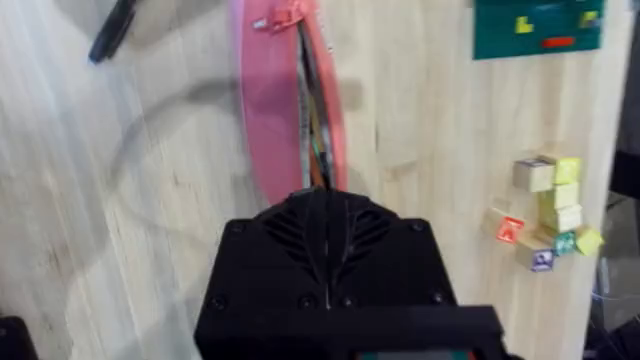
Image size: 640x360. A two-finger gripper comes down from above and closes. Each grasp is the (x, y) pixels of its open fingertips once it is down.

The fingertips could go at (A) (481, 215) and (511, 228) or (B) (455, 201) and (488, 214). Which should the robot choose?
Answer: A

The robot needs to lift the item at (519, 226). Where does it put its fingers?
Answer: [[476, 246], [514, 197]]

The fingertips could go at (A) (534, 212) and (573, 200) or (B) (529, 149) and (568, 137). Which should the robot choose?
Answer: A

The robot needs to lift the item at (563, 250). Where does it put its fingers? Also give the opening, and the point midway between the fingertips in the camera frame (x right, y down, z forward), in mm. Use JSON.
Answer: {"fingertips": [[525, 212], [579, 185]], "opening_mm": 80, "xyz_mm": [285, 31, 456]}

